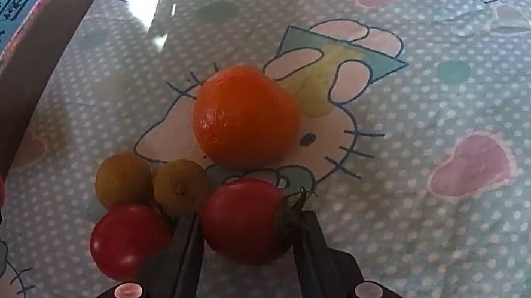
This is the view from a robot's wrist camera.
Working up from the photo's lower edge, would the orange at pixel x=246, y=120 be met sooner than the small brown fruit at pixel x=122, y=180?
No.

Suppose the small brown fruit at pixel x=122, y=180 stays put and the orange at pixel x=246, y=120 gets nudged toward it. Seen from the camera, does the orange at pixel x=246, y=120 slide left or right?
Left.

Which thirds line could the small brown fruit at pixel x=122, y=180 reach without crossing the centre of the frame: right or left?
Left.

